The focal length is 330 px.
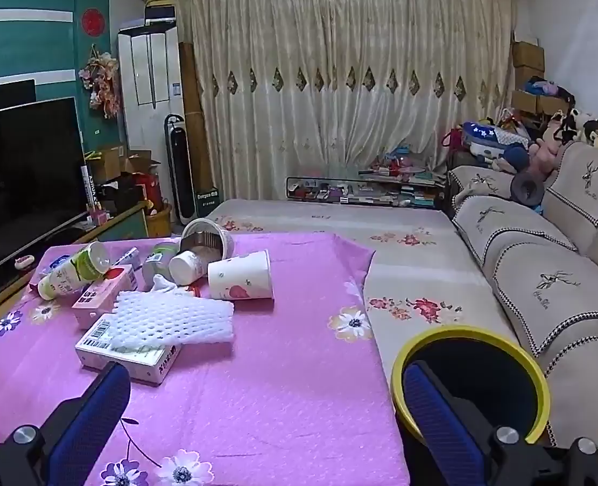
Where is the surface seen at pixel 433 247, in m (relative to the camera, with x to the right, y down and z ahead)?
(0.778, 0.016, 1.812)

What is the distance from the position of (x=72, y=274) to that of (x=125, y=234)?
1815 mm

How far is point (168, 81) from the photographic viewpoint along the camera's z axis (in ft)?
7.70

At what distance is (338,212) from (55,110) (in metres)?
2.07

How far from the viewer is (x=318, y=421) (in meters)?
0.27

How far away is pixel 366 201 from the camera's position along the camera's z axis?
2.52m

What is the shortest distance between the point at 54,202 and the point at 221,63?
6.127ft

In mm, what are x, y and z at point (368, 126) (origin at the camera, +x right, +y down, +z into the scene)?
(622, -1018, 2733)

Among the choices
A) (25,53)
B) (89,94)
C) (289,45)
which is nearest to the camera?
(25,53)

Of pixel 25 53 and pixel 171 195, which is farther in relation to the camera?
pixel 171 195

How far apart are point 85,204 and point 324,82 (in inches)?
84.04

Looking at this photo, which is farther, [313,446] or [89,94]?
[89,94]

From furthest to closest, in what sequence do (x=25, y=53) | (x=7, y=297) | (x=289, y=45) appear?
(x=289, y=45) → (x=25, y=53) → (x=7, y=297)

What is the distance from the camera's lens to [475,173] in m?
1.92

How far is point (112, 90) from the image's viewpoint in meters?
2.12

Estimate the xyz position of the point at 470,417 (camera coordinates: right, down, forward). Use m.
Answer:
(0.047, 0.044, 0.070)

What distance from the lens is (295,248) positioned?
0.56 metres

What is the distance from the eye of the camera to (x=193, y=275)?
0.46 meters

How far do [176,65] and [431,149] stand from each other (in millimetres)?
2241

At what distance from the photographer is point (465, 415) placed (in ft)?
0.23

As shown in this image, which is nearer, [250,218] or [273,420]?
[273,420]

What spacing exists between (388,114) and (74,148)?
244.3 centimetres

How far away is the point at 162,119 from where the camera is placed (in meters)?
2.43
